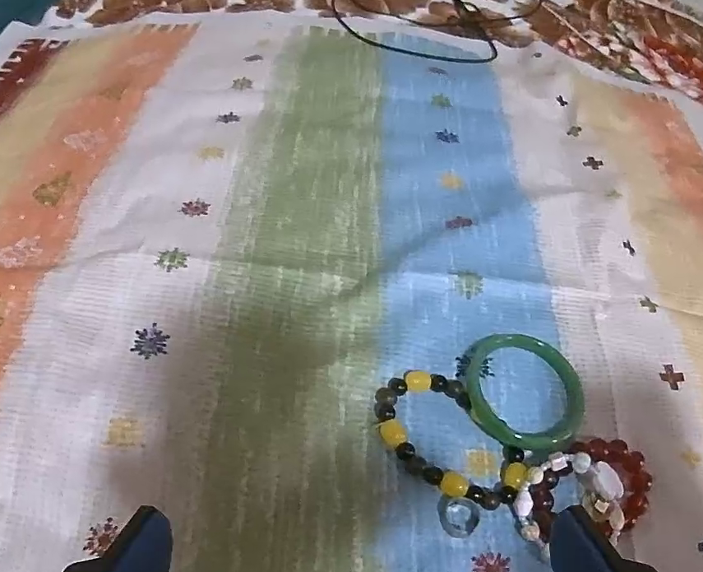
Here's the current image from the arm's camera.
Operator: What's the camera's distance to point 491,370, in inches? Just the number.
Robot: 11.2
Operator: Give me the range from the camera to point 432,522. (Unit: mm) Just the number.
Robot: 224
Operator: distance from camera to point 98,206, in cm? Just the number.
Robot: 34.5
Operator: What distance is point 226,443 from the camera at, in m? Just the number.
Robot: 0.240
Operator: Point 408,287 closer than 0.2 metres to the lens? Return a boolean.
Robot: False
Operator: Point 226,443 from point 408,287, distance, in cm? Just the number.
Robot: 14.8
